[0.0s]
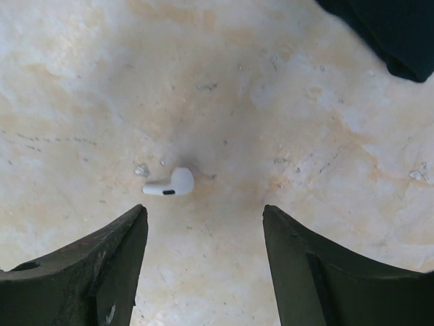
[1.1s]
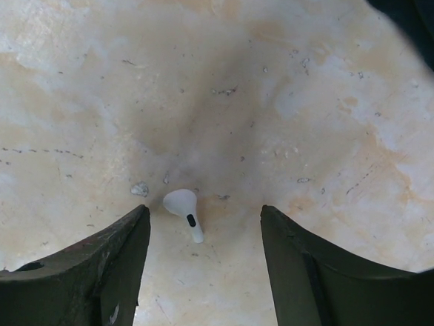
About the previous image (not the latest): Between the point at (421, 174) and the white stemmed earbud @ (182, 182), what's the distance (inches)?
5.9 inches
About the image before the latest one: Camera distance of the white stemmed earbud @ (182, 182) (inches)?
7.1 inches
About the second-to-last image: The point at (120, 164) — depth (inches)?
7.1 inches
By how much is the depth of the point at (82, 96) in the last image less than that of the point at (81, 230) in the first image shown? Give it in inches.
2.2 inches
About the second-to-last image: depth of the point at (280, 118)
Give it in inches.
6.8 inches
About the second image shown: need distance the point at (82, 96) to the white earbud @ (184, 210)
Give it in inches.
2.9 inches
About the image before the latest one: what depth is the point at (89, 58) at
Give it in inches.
6.5 inches
